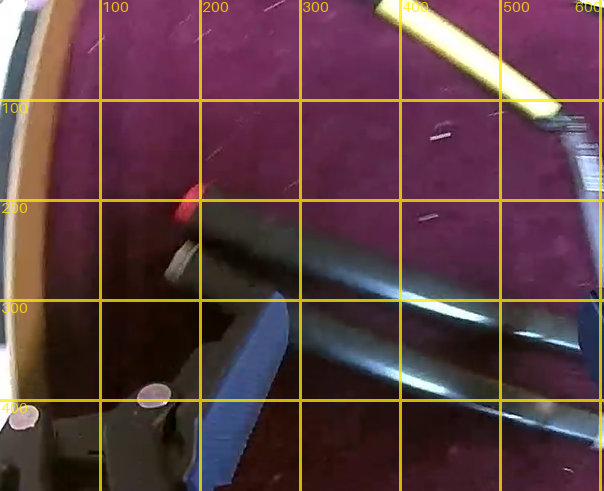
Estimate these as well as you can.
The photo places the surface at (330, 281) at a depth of 15.2 centimeters.
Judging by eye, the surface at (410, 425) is 14.2 centimeters from the camera.
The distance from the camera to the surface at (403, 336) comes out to 15.1 centimeters.
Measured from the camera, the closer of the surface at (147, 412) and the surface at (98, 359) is the surface at (147, 412).
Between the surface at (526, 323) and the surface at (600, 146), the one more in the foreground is the surface at (526, 323).
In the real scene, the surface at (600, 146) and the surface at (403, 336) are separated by 12.0 centimeters, point to point.
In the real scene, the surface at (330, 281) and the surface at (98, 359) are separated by 7.8 centimeters, point to point.
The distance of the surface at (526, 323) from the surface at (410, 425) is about 4.9 centimeters.
